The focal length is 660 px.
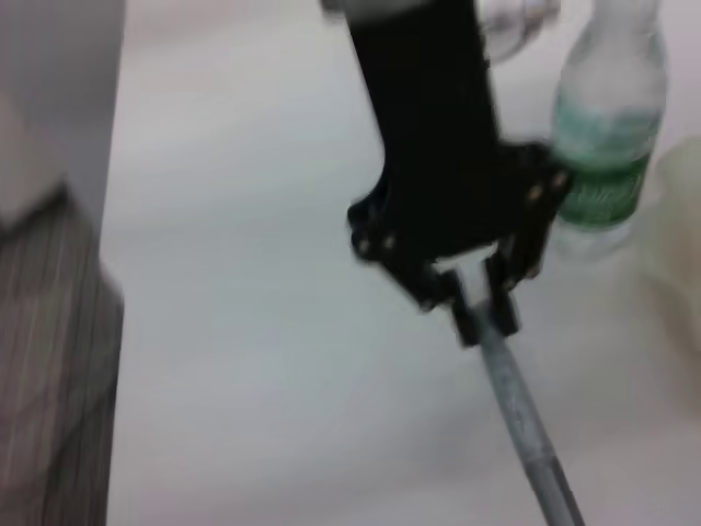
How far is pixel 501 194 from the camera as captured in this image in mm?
262

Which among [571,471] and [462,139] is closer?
[462,139]

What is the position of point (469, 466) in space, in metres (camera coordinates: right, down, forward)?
(0.062, 0.112, 0.371)

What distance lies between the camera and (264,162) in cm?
55.9

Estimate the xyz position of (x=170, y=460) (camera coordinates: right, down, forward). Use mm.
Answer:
(-113, 119, 404)

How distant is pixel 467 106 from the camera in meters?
0.24

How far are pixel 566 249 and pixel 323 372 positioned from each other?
17.9 cm

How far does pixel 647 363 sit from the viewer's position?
0.40 metres

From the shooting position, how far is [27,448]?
1283 millimetres

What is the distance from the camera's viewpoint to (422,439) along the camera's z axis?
38.7cm

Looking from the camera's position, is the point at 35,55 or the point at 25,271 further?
the point at 25,271

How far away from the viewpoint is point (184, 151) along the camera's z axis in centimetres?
58.5

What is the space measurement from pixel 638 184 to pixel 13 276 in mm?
1505

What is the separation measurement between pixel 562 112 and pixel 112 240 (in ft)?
1.17

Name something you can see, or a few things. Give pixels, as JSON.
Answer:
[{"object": "art knife", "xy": [525, 416]}]

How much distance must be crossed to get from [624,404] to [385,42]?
262mm

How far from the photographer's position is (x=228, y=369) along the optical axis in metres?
0.44

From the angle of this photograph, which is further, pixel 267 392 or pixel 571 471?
pixel 267 392
